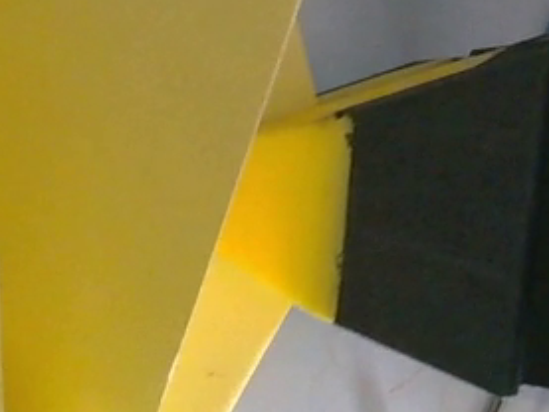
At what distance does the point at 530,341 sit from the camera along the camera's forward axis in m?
0.139

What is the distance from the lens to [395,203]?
0.431 ft

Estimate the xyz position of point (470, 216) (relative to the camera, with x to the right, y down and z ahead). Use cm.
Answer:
(3.1, 0.2, 13.2)

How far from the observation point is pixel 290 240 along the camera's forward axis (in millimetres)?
133

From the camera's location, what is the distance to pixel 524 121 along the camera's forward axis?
130mm

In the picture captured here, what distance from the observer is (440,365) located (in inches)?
5.33

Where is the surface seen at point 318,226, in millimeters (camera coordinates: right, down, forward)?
(7, 3, 131)

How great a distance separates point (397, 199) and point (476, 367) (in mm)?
31

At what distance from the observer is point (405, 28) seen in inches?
8.71

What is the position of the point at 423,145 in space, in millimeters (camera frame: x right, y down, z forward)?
(24, -10, 130)

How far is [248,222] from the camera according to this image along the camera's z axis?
138 mm

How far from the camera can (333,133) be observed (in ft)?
0.423

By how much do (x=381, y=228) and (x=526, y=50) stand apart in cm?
3.6

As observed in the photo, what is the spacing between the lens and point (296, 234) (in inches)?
5.22
